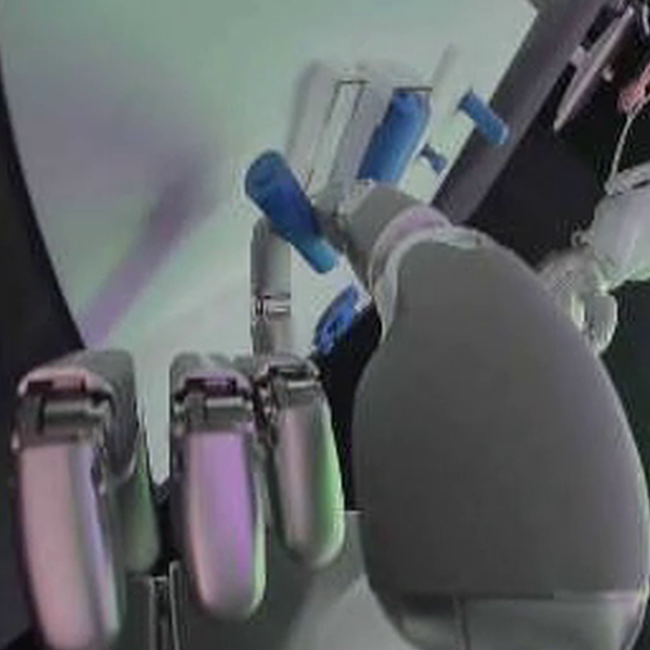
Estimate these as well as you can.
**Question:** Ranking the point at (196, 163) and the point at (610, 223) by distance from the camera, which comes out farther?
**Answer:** The point at (610, 223).

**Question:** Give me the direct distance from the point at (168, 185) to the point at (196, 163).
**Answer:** About 13 millimeters.

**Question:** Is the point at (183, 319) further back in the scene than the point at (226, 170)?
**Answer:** Yes.

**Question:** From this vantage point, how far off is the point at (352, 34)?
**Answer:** About 127 millimeters.

